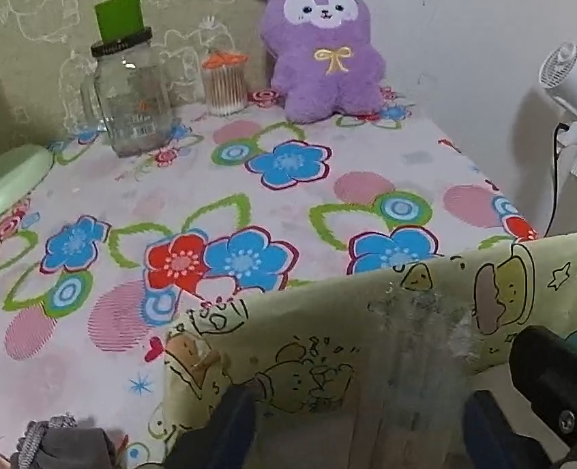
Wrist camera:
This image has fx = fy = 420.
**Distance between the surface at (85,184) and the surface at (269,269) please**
27.6 centimetres.

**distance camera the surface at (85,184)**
43.9 centimetres.

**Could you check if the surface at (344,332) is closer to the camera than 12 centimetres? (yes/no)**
No.

